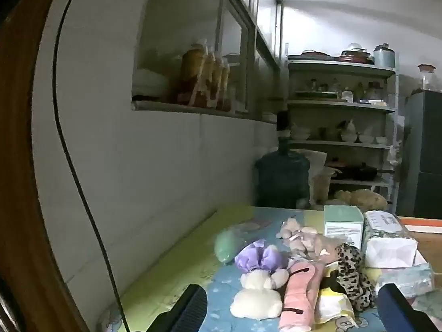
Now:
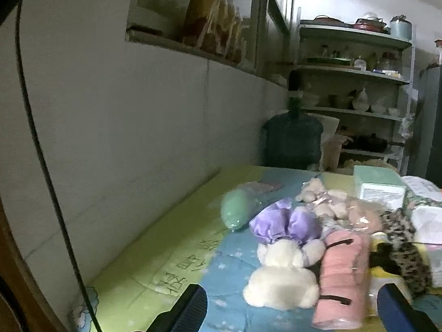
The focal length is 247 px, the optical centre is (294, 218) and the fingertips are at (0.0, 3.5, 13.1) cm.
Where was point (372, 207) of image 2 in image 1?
[332, 242]
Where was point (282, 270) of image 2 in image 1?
[257, 291]
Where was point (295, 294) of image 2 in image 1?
[265, 308]
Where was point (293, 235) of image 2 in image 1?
[264, 266]
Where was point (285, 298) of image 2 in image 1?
[258, 310]
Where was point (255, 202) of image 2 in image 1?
[241, 241]
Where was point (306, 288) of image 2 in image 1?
[273, 304]
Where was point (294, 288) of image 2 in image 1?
[264, 304]
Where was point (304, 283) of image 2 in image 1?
[271, 300]
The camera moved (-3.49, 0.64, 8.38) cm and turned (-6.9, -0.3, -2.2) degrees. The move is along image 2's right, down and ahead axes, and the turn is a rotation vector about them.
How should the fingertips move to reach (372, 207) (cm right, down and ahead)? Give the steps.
Match in image 1: (332, 242)
Lens distortion: small
With the camera's turn undone = (332, 242) rotated by (6.9, 0.3, 2.2) degrees = (333, 214)
Shift in x = 333 - 372 = -39 px
Pixels from centre = 333 - 294 = 39 px
Depth = (focal length * move right - pixels from centre * move ahead) / shift = (247 * (-3.49) - 39 * 8.38) / (-39) = (-862.03 - 326.82) / (-39) = -1188.85 / (-39) = 30.5 cm
Right of the camera: about 10.0 cm
Down from the camera: about -1.4 cm
Offset = (right, down, depth) - fingertips = (10.0, -1.4, 30.5) - (0.0, 3.5, 13.1) = (10.0, -4.9, 17.4) cm
If I closed now, would that point be between the fingertips? no
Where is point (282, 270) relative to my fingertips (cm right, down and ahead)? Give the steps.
Match in image 1: (257, 291)
Lens distortion: too large to triangulate
Estimated depth: about 20.0 cm
Right of the camera = (x - centre x) * depth / focal length = (282 - 294) * 20.0 / 247 = -1.0 cm
Down from the camera = (y - centre y) * depth / focal length = (270 - 218) * 20.0 / 247 = 4.2 cm
Offset = (right, down, depth) - fingertips = (-1.0, 4.2, 20.0) - (0.0, 3.5, 13.1) = (-1.0, 0.7, 6.9) cm
If I closed now, would that point be between the fingertips? no
